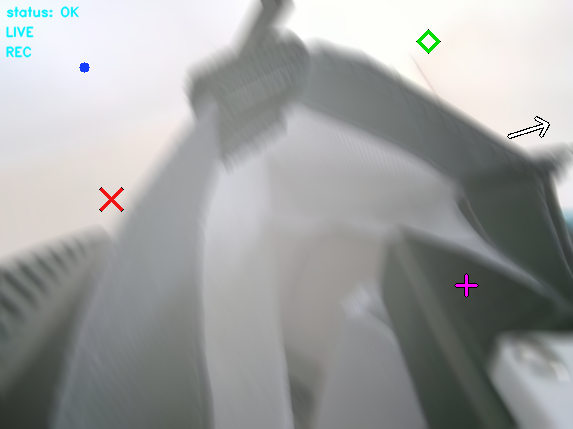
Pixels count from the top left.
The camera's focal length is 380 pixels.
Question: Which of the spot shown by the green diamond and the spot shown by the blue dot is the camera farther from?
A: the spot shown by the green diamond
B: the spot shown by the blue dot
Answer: A

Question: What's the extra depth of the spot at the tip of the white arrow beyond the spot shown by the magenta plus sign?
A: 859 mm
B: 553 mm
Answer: B

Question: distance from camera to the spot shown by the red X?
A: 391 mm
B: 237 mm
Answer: A

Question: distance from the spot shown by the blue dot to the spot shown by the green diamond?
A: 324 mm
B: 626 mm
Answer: B

